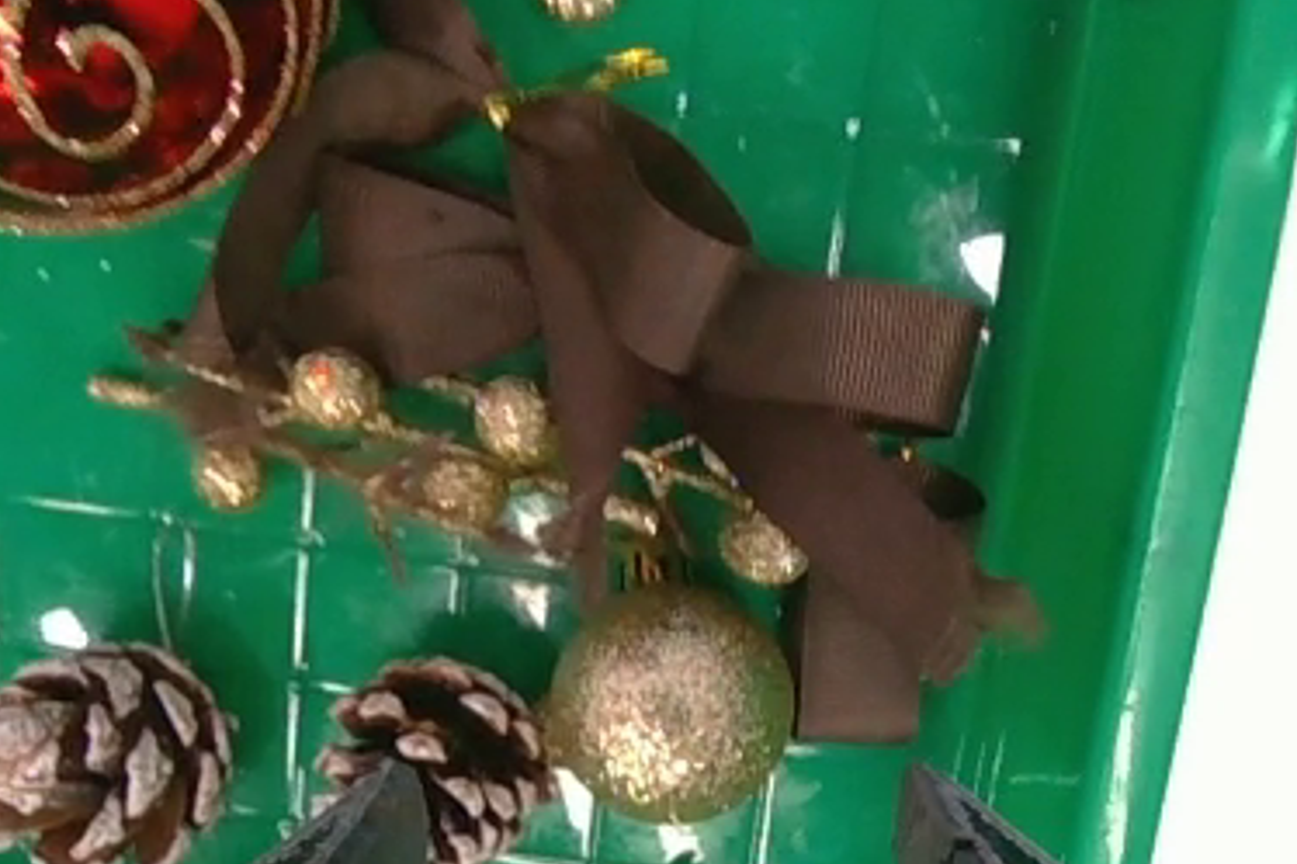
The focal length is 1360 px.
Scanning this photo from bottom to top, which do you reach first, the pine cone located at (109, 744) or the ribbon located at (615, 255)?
The pine cone
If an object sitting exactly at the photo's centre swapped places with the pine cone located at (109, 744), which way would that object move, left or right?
Left
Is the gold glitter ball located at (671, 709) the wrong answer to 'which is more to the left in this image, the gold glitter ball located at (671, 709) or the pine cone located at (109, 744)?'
Yes
